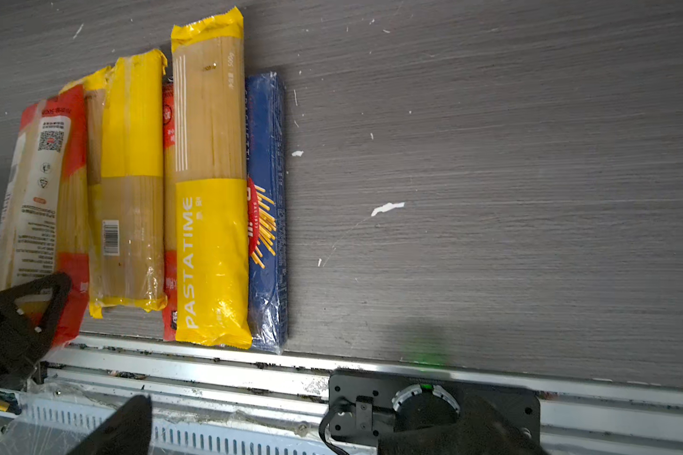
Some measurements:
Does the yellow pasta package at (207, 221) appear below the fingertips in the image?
No.
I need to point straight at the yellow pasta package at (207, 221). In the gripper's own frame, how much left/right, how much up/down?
Shift 10.8 centimeters left and 4.6 centimeters down.
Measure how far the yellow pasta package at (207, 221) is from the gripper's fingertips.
Something like 24.8 centimeters.
